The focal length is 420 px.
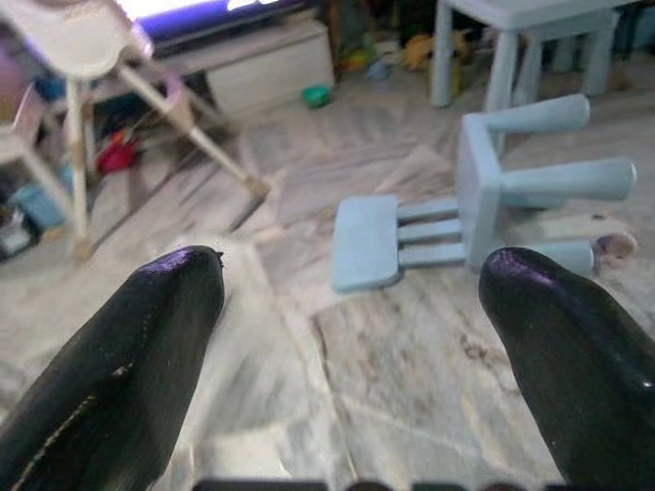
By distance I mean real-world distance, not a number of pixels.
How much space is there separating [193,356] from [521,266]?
72 millimetres

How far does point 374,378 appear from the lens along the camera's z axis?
89.3 cm

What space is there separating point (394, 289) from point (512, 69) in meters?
0.715

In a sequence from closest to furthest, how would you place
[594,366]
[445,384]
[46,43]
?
[594,366] < [445,384] < [46,43]

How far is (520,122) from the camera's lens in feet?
3.222

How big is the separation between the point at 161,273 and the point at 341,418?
0.843 meters

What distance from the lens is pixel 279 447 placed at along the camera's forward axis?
2.708 feet

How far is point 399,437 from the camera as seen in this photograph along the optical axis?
2.633 ft

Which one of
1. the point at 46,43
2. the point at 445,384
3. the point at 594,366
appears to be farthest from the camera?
the point at 46,43

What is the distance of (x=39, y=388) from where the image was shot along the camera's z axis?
5.9 centimetres

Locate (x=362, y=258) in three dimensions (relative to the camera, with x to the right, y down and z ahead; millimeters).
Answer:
(83, 32, 1098)

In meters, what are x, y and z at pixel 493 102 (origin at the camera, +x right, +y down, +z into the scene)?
(0.482, -0.425, 1.236)

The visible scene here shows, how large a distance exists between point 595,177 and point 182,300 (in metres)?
0.938

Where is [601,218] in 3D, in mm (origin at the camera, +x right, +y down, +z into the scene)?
(719, -75, 1109)

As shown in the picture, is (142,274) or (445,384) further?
(445,384)

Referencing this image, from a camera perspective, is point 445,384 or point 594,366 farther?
point 445,384

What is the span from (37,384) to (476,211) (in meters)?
0.945

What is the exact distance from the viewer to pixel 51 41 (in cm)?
103.6

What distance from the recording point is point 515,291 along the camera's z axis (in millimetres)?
89

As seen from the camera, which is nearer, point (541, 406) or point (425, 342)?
point (541, 406)

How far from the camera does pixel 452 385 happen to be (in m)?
0.856

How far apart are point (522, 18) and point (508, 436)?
0.996 m

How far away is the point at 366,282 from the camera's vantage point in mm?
1046
